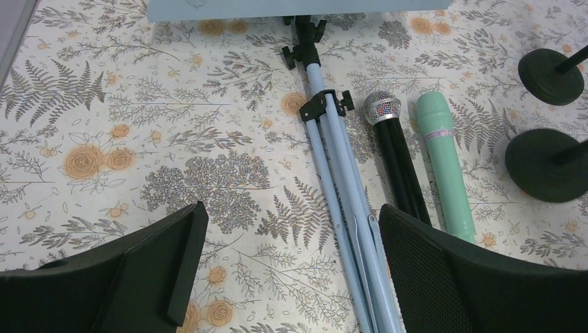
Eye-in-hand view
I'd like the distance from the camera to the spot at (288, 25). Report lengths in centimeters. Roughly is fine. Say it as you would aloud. forty-seven centimetres
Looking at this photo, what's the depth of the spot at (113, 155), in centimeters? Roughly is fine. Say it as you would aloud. thirty-seven centimetres
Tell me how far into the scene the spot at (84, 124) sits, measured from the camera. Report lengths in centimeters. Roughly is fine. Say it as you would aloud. thirty-eight centimetres
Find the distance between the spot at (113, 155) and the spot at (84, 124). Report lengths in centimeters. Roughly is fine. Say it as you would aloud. six centimetres
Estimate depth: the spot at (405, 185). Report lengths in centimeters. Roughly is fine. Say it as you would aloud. thirty-seven centimetres
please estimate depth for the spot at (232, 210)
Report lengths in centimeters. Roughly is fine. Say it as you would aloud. thirty-six centimetres
